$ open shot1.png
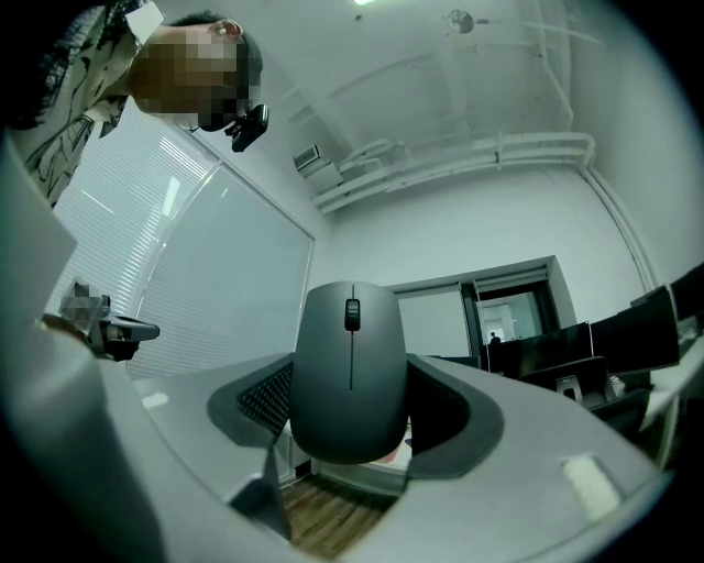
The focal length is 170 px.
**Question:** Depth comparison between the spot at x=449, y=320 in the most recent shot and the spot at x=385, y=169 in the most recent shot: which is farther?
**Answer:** The spot at x=385, y=169 in the most recent shot

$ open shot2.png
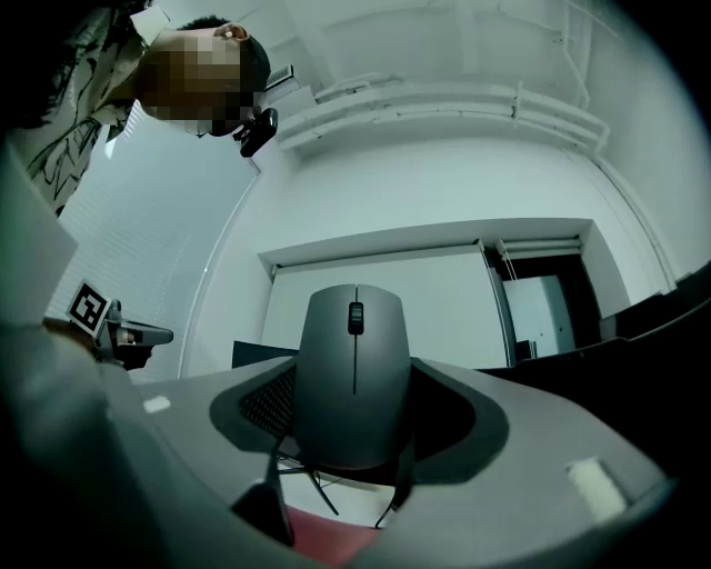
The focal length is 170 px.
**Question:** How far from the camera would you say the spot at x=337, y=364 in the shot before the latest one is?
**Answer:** 0.09 m

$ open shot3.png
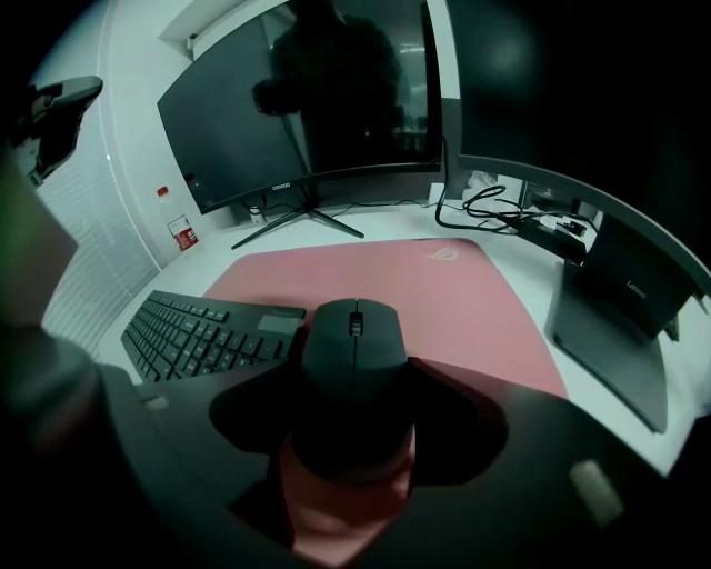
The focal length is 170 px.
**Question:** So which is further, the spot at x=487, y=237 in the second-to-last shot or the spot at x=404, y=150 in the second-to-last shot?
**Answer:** The spot at x=404, y=150 in the second-to-last shot

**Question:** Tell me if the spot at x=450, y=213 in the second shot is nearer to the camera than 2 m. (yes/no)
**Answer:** Yes

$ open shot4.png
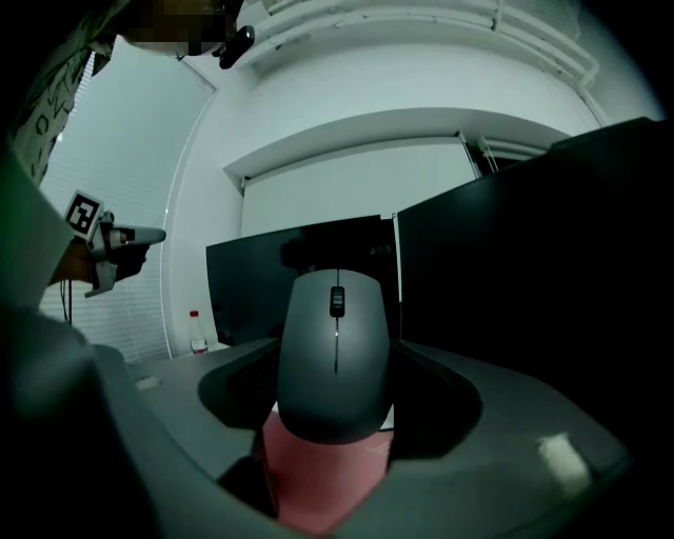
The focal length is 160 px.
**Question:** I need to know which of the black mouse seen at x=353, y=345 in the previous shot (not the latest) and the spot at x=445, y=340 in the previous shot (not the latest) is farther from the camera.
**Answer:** The spot at x=445, y=340 in the previous shot (not the latest)

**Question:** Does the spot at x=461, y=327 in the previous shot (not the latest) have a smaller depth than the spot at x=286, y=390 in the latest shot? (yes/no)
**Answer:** No

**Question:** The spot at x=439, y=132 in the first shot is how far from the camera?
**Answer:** 1.45 m

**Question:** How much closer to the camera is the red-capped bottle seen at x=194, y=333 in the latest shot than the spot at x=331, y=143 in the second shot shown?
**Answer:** 1.06 m

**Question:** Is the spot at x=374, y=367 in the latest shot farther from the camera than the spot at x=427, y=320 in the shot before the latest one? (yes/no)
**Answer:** No

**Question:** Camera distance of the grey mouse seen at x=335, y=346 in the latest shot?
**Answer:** 0.07 m

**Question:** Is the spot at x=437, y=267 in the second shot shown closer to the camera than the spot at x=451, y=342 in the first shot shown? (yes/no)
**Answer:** Yes

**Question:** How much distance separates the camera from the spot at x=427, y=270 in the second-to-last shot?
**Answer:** 0.19 m

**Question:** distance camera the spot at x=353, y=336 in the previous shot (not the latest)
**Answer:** 0.10 m

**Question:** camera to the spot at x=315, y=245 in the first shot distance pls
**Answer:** 1.79 m

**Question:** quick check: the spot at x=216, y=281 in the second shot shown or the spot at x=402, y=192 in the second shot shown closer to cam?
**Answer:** The spot at x=216, y=281 in the second shot shown

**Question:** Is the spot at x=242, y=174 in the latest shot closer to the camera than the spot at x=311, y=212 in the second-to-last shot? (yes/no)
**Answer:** No

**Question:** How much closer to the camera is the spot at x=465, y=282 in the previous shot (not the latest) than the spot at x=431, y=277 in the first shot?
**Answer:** 1.11 m

